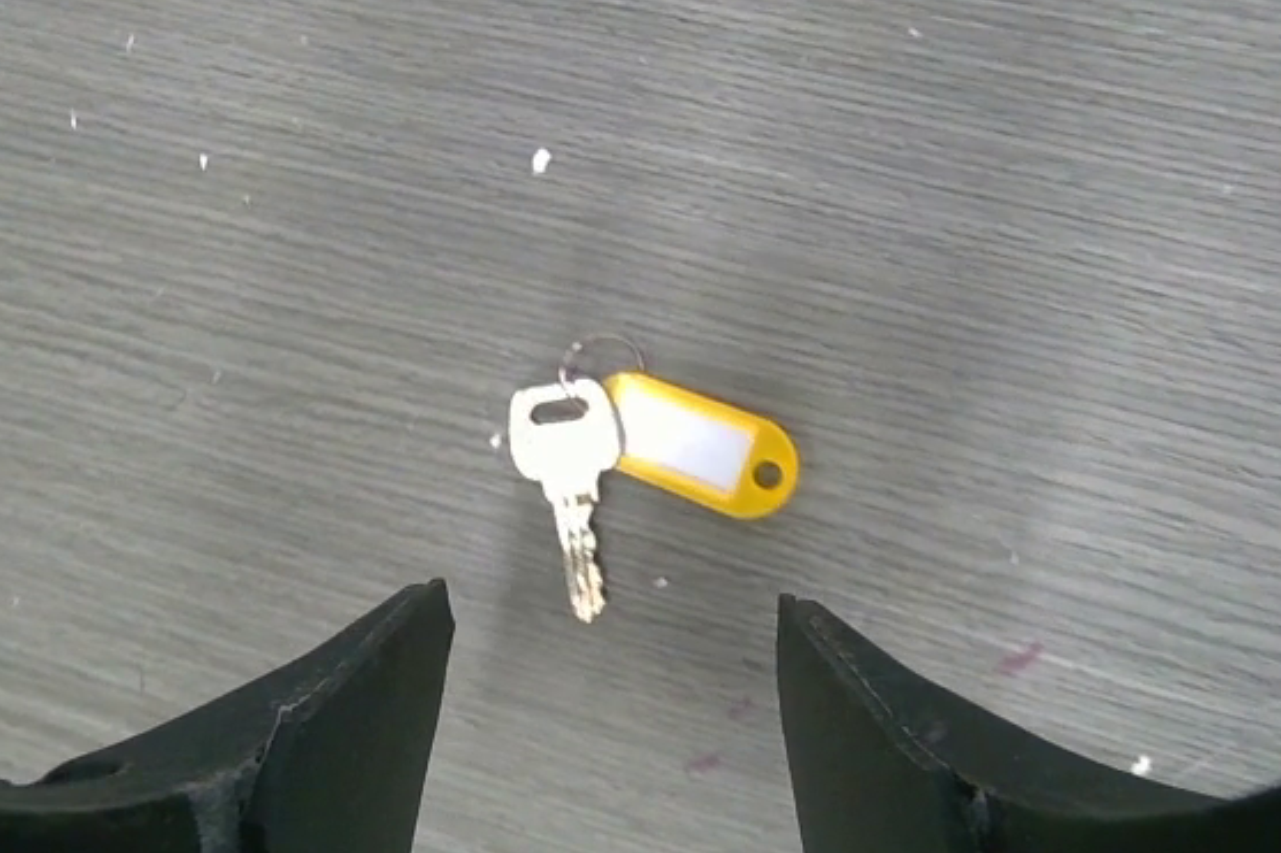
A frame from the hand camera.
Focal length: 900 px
Is the yellow tag @ (700, 449) less than 10 mm wide? True or false?
False

How do I get the yellow tag @ (700, 449) to the location of the small metal key @ (562, 426)? Answer in camera directions: left/right, up/down, forward/back. [millimeters] No need to be exact. Use signs: + is right and down and forward.
[-30, -6, 7]

